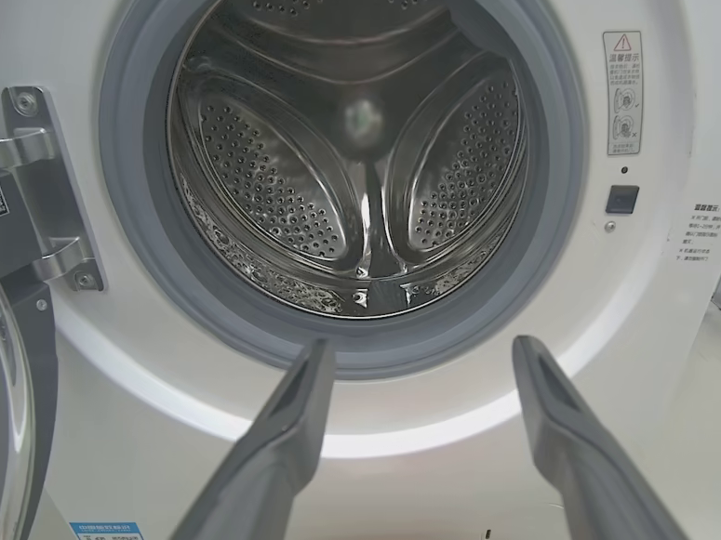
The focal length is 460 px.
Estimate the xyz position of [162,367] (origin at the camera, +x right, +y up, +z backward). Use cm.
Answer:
(-16.6, -8.3, -39.5)

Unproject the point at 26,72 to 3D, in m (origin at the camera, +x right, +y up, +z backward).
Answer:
(-0.207, 0.123, -0.304)

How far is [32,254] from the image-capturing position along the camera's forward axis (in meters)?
0.31

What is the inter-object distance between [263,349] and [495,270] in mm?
207

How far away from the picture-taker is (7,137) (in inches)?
12.49

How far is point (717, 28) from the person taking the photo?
25.9cm

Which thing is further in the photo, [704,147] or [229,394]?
[229,394]

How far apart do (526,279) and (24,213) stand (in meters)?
0.35

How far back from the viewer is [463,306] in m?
0.38

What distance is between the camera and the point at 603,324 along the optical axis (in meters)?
0.36

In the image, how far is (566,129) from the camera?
11.82 inches

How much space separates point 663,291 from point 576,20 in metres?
0.22

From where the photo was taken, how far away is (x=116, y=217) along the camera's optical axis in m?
0.35

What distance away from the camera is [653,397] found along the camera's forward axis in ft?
1.26

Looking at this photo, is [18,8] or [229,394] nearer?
[18,8]

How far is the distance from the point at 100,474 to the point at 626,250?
50.1 cm

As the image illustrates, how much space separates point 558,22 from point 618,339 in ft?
0.83

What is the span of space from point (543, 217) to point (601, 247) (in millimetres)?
55

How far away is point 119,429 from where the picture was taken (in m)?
0.41

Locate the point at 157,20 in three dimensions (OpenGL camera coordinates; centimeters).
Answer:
(-12.1, 15.0, -29.3)

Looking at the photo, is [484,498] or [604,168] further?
[484,498]
